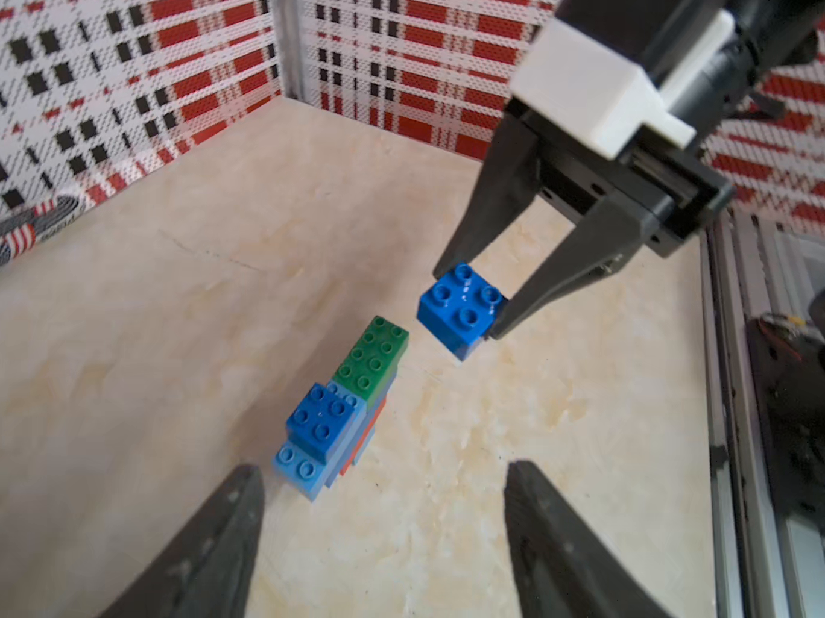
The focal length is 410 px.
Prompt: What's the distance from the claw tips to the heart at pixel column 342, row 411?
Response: 16.6 centimeters.

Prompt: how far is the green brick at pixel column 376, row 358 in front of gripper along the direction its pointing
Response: 17.5 centimeters.

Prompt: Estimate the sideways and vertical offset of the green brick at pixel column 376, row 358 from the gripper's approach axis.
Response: Left: 0.3 centimeters / down: 11.4 centimeters.

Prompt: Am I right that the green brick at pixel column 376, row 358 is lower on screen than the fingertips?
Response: No.

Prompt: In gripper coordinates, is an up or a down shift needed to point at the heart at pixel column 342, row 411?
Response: Down.

